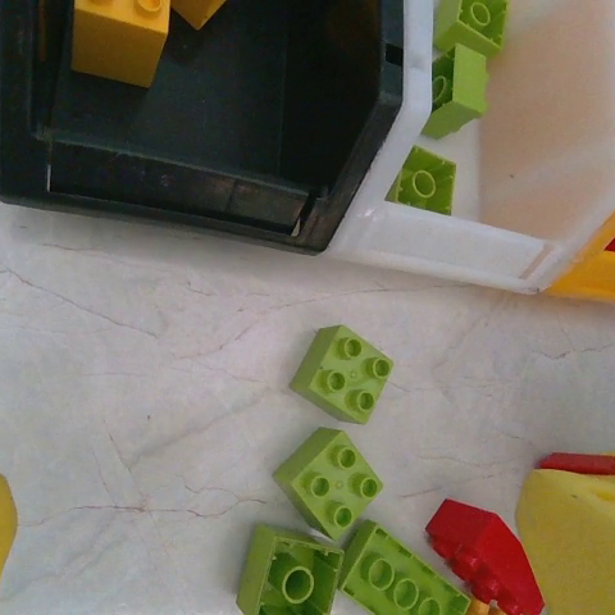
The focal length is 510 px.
Which is nearer to the camera, would you say: the red block at (x=577, y=460) or the lime green lego at (x=328, y=481)?
lime green lego

how wide the lime green lego at (x=328, y=481) is, in millimetres? No need to be exact.
36

